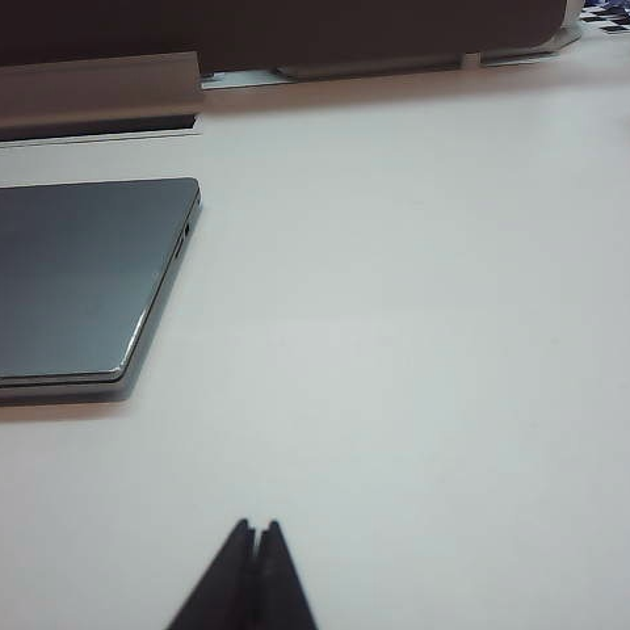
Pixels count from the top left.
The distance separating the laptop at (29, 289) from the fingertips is 12.2 inches.
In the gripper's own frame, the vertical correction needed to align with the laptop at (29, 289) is 3.6 inches down.
